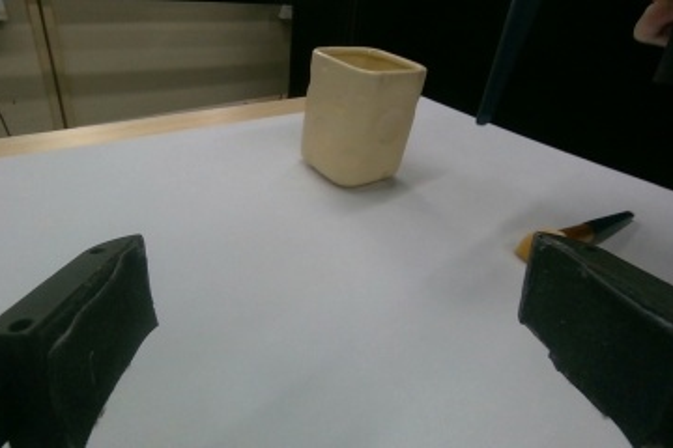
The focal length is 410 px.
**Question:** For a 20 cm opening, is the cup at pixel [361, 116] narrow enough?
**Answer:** yes

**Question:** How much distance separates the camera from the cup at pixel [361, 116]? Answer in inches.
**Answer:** approx. 13.2 in

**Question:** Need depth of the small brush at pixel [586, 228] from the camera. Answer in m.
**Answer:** approx. 0.341 m

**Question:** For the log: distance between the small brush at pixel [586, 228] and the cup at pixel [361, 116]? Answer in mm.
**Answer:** approx. 213 mm

